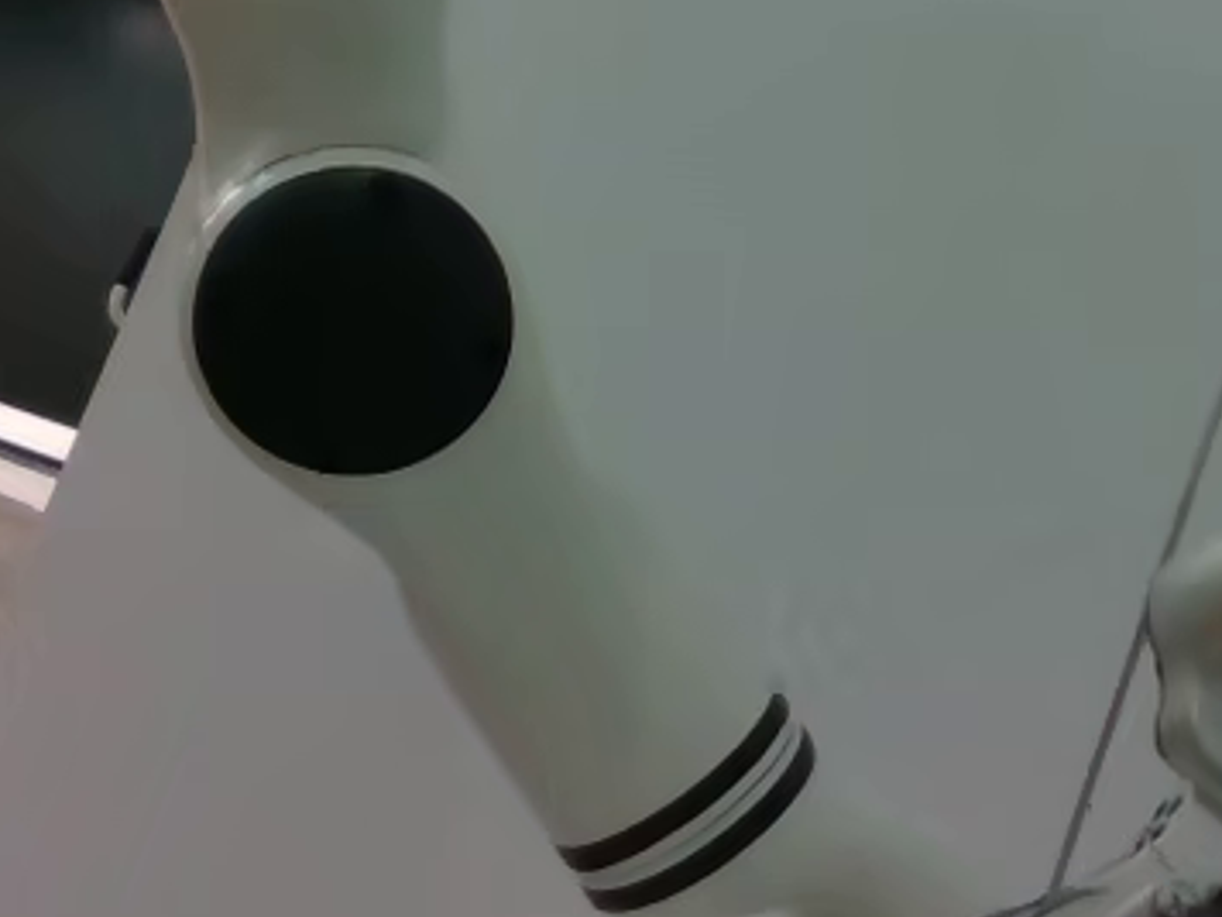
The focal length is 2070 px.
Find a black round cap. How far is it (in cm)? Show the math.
Pixel: (351, 317)
Endpoints: (243, 211), (464, 432)
Apparent span = sqrt((464 - 243)^2 + (432 - 211)^2) = 313 px
Real span ≈ 5.7 cm
Distance = focal length * real span / apparent span = 2070 * 5.7 / 313 = 37.7 cm
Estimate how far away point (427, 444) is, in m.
0.39
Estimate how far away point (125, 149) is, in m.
3.65
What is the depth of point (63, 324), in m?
3.60
